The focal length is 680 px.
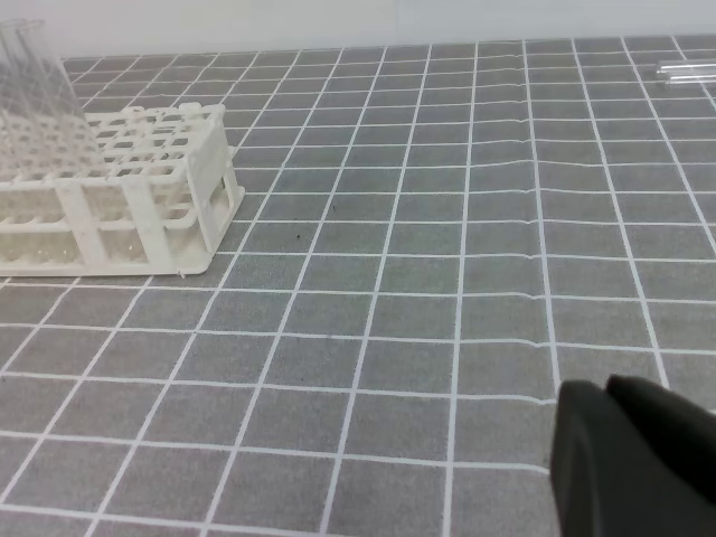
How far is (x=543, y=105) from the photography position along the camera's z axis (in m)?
0.552

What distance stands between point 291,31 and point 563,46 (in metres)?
0.277

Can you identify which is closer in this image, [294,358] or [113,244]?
[294,358]

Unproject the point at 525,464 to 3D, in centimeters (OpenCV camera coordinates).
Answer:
(7.3, 7.2, 27.8)

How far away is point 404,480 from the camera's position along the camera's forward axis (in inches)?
10.92

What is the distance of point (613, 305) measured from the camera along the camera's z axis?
352 millimetres

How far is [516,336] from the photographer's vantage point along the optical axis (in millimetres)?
340

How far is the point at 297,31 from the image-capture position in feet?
2.375

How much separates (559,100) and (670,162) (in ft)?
0.410

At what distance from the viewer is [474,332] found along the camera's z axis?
1.128ft

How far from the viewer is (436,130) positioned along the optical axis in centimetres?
53.4

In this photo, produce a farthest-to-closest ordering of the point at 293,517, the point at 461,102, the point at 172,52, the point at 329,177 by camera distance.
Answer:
the point at 172,52
the point at 461,102
the point at 329,177
the point at 293,517

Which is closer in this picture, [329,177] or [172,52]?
[329,177]

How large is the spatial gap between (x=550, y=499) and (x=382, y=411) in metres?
0.081

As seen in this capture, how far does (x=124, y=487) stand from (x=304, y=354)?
0.104 metres

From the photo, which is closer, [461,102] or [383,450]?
[383,450]

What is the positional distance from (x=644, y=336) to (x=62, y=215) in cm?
31.8

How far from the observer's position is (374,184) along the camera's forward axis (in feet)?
1.558

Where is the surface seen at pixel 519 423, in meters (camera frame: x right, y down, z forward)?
(0.075, 0.059, 0.296)

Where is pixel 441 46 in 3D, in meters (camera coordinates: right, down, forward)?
(0.096, -0.242, 0.686)

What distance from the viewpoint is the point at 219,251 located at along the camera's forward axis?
0.426m

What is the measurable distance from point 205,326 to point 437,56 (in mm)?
421

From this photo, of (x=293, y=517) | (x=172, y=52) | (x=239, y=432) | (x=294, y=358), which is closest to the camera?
(x=293, y=517)
